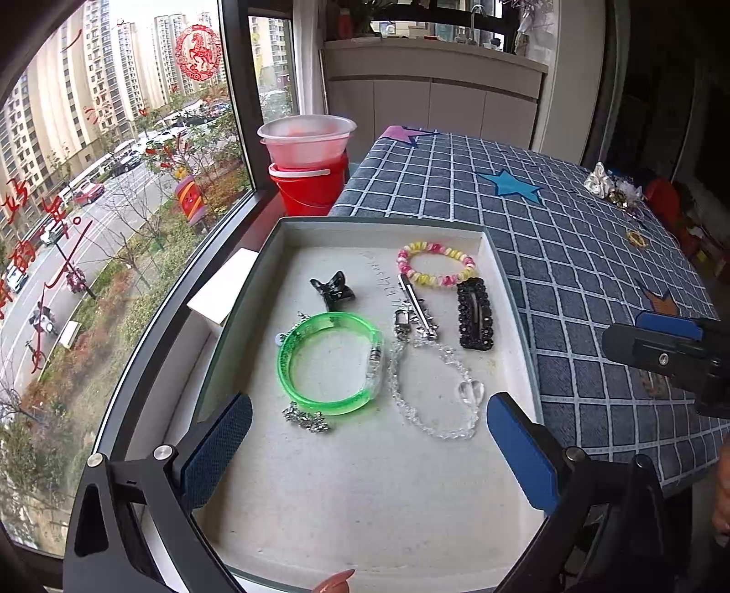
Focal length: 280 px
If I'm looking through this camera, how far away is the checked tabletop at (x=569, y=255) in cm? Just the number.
28.6
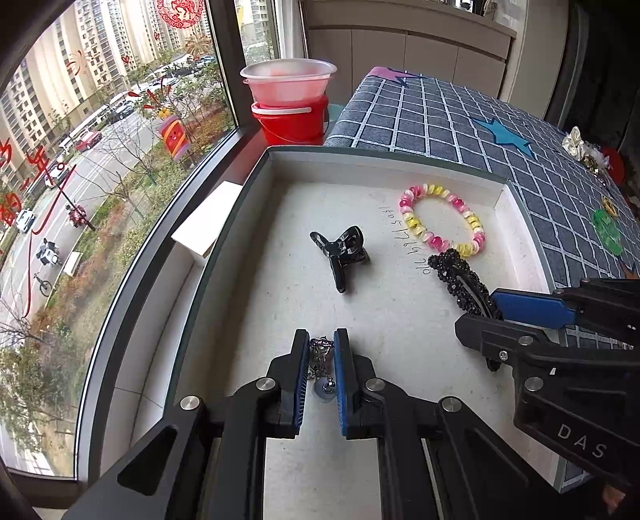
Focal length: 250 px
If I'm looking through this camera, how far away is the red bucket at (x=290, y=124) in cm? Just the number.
86.3
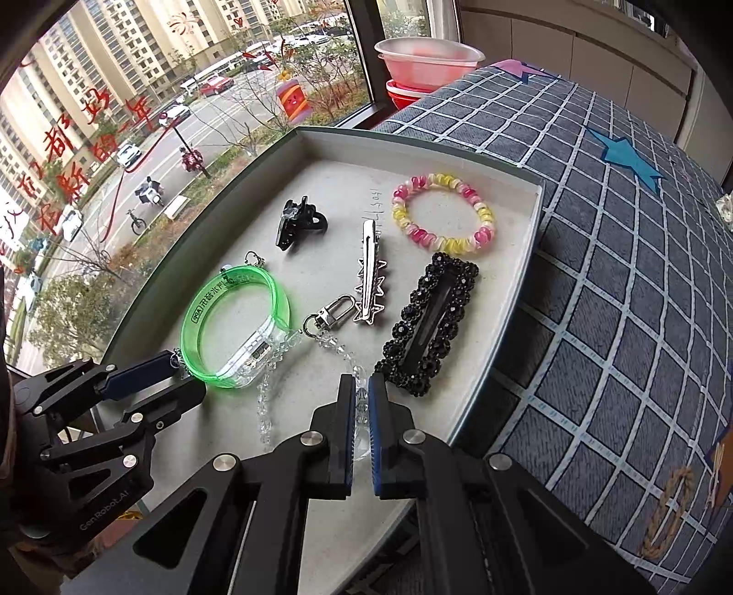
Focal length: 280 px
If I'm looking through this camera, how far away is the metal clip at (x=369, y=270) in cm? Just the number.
15.4
